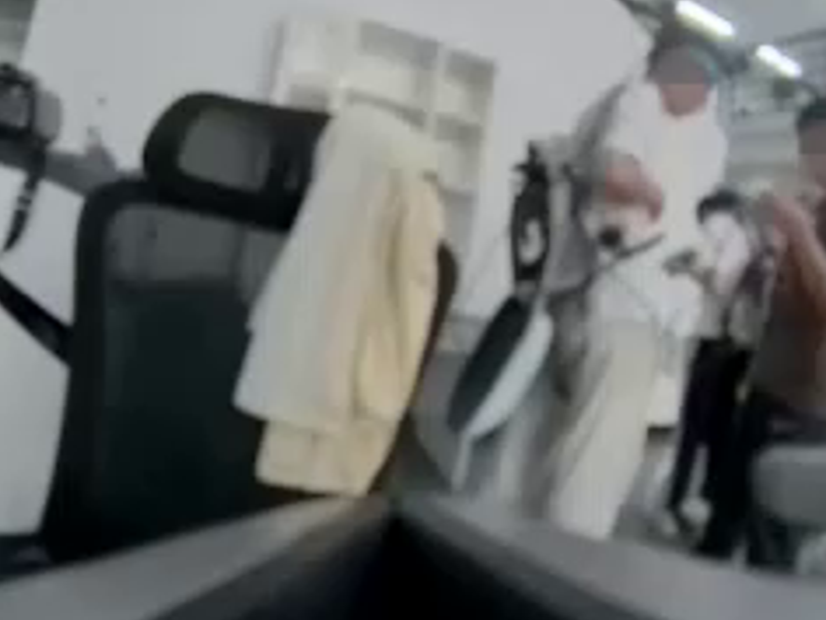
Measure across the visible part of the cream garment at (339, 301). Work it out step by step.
Real size ≈ 20.3 cm
Edges: (266, 283), (433, 325)
Size in the image = sqrt((433 - 266)^2 + (325 - 283)^2) = 172 px
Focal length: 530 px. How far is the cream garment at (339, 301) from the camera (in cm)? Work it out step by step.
Distance = focal length * real size / size in the image = 530 * 20.3 / 172 = 62.6 cm
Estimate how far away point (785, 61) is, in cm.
422.6
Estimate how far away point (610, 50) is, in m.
2.664
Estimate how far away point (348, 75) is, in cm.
220.7
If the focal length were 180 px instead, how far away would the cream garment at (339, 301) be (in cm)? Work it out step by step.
Distance = focal length * real size / size in the image = 180 * 20.3 / 172 = 21.2 cm
